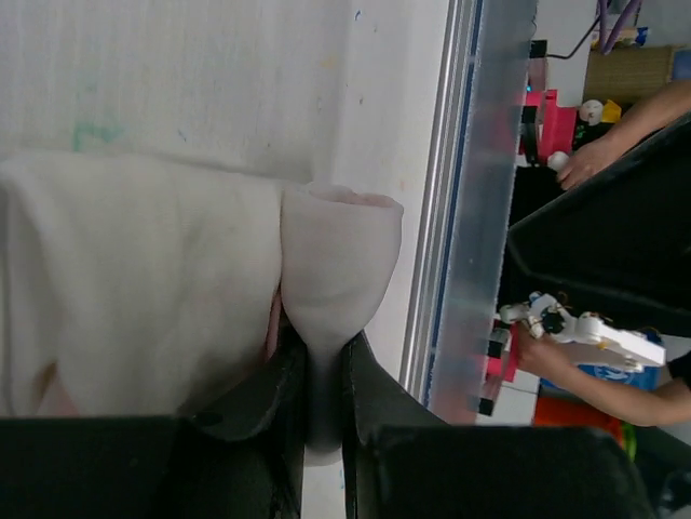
Operator: Which of the two, the spot at pixel x=650, y=468 or the spot at pixel x=259, y=56, is further from the camera?
[a] the spot at pixel x=259, y=56 [b] the spot at pixel x=650, y=468
Robot: [b] the spot at pixel x=650, y=468
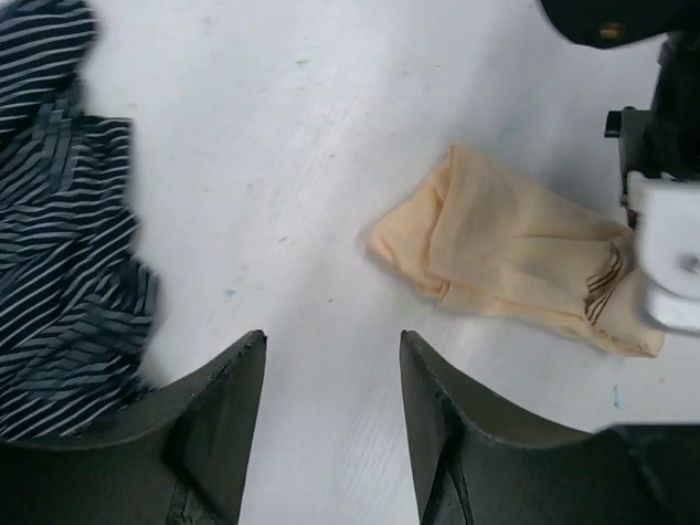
Operator: Which of the two, the spot at pixel x=591, y=51 or the spot at pixel x=48, y=242, is further from the camera?
[a] the spot at pixel x=591, y=51 [b] the spot at pixel x=48, y=242
Robot: [a] the spot at pixel x=591, y=51
